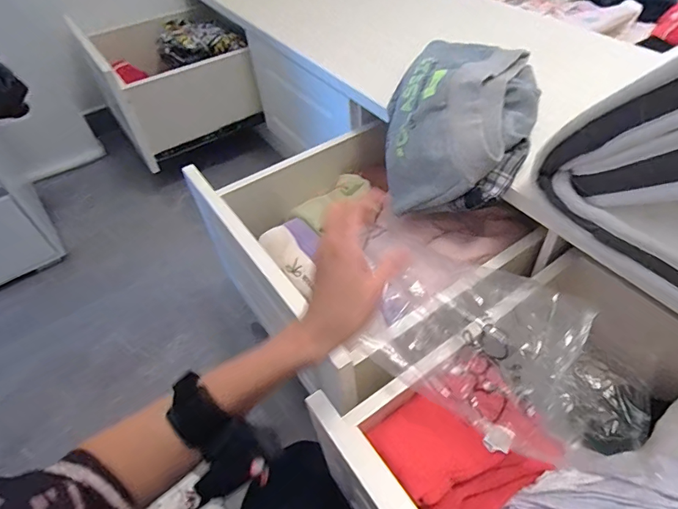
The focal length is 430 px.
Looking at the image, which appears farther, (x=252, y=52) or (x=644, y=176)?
(x=252, y=52)

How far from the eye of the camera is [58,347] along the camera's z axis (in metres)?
1.042

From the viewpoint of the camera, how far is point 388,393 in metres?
0.525

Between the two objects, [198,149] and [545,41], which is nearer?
[545,41]

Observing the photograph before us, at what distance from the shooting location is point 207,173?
4.732ft

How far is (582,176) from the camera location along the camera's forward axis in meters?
0.508

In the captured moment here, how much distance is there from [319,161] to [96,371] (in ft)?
2.152

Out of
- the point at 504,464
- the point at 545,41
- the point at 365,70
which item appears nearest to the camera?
the point at 504,464

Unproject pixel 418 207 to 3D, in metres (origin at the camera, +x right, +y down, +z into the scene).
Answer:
(0.128, -0.076, 0.685)

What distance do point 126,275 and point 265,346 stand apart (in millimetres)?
900

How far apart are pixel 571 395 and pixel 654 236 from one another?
0.213 m

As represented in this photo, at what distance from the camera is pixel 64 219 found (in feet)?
4.372

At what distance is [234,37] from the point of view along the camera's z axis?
1215 mm

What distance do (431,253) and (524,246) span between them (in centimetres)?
14.7

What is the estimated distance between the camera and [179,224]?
4.211ft

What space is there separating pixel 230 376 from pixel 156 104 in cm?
101.5

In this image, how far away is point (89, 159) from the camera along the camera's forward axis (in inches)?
57.74

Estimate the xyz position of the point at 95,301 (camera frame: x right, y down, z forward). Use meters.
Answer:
(-0.595, 0.116, 1.088)

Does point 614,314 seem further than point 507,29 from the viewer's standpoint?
No

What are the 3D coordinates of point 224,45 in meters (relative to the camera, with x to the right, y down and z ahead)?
(-0.317, -0.583, 1.223)

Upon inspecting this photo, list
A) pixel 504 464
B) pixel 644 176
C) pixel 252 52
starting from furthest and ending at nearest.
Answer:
pixel 252 52, pixel 504 464, pixel 644 176

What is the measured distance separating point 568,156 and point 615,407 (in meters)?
0.306

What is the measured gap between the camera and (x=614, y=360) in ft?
1.737
